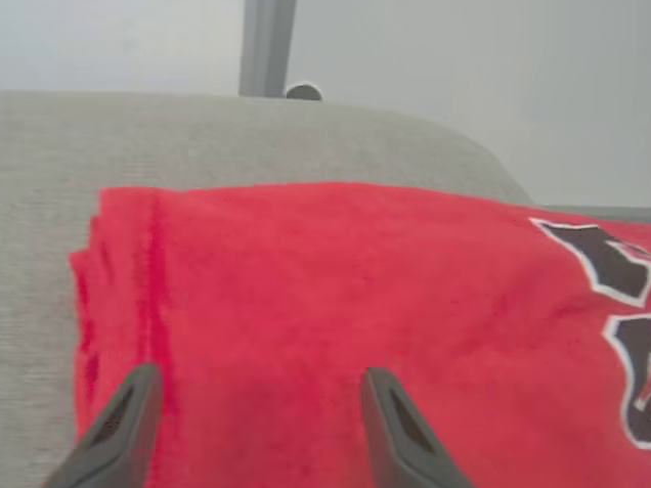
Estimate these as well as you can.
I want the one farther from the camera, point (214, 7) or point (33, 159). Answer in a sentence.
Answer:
The farther one is point (214, 7).
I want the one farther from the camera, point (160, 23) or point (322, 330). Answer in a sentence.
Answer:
The farther one is point (160, 23).
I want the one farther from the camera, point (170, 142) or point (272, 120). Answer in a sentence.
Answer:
The farther one is point (272, 120).
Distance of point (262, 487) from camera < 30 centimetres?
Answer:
yes
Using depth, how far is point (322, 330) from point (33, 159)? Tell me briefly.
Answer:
Somewhere around 17.3 centimetres.
